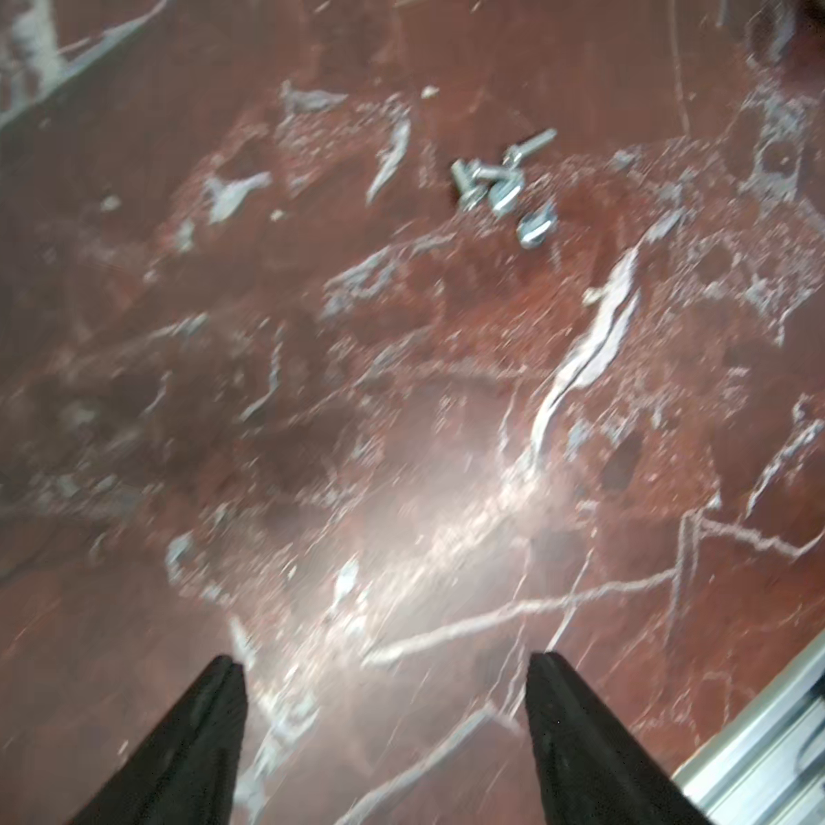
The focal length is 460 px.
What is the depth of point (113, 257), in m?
0.161
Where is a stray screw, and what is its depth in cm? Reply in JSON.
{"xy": [503, 196], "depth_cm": 18.5}
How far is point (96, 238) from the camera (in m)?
0.160
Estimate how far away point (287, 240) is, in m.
0.172
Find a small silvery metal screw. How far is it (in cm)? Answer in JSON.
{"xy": [521, 150], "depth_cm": 18.2}
